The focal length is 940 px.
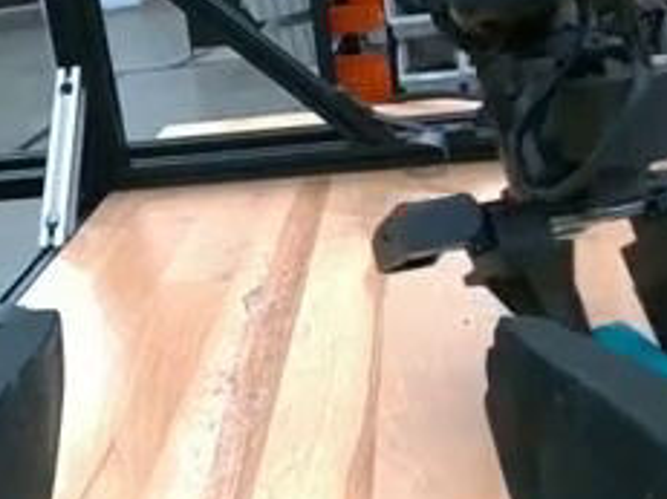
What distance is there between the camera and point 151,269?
59.3 centimetres

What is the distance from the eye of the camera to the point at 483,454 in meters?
0.394

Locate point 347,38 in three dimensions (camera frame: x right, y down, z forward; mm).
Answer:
(33, -608, 2695)

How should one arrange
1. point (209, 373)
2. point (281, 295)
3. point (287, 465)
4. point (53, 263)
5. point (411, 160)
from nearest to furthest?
point (287, 465) < point (209, 373) < point (281, 295) < point (53, 263) < point (411, 160)

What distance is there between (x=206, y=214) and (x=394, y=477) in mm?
335

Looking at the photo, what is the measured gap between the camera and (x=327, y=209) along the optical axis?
2.148 ft

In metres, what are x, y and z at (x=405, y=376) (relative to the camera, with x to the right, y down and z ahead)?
(0.031, 0.059, 0.453)

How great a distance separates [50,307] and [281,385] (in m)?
0.184

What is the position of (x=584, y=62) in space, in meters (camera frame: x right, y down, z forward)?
(0.090, -0.070, 0.357)

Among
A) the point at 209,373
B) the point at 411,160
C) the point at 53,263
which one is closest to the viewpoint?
the point at 209,373

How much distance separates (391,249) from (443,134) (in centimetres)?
33.3

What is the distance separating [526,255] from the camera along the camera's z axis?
1.255 ft

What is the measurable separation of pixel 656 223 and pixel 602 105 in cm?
8.3

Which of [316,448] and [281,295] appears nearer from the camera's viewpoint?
[316,448]

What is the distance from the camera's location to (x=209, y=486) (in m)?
0.388

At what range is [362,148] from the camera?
718 millimetres

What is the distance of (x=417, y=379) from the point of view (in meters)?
0.449

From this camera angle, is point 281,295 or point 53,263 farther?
point 53,263

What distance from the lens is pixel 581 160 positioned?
357 mm

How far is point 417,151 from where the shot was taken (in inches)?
27.83

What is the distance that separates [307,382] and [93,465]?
109 mm

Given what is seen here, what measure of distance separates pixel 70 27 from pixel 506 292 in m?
0.425

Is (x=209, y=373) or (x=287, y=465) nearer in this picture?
(x=287, y=465)
